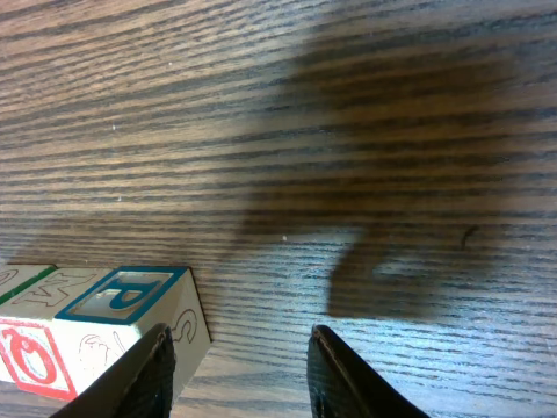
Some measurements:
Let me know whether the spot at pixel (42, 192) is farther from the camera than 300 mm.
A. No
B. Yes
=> A. No
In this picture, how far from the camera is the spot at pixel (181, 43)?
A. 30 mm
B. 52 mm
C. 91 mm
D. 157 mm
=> C. 91 mm
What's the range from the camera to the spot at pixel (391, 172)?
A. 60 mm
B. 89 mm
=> B. 89 mm
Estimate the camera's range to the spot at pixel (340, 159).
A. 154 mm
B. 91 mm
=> B. 91 mm
